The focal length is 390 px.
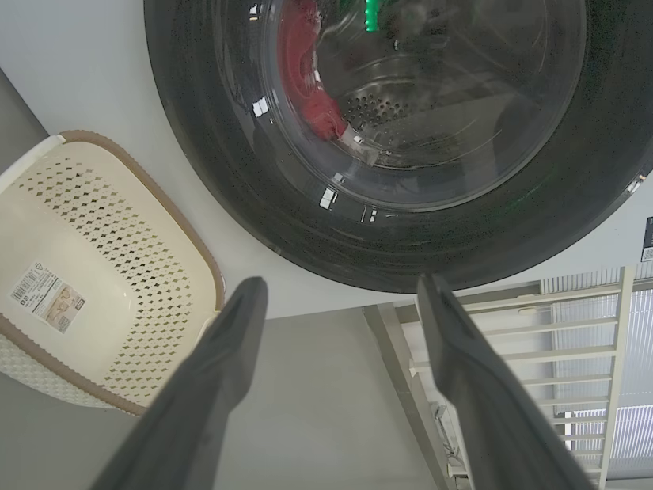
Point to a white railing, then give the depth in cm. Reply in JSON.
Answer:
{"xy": [563, 355], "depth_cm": 171.3}

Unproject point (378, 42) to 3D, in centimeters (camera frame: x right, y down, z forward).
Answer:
(6.1, -23.1, 43.8)

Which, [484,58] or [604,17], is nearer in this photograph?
[604,17]

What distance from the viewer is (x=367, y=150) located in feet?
1.69

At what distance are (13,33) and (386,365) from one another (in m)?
1.76

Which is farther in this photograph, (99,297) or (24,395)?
(99,297)

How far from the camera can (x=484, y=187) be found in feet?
1.35

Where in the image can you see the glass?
(311, 105)

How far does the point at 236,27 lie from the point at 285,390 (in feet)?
2.77

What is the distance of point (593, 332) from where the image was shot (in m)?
1.66

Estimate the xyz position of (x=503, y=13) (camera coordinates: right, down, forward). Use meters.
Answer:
(0.173, -0.226, 0.365)

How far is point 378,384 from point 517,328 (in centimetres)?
70.4

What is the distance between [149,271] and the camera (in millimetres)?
573

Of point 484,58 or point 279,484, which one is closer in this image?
point 484,58

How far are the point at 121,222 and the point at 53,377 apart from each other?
226 mm

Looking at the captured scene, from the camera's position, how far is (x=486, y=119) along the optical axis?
416 millimetres

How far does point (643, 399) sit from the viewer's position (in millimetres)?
1914

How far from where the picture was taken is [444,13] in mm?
394

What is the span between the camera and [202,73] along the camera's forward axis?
0.38 meters
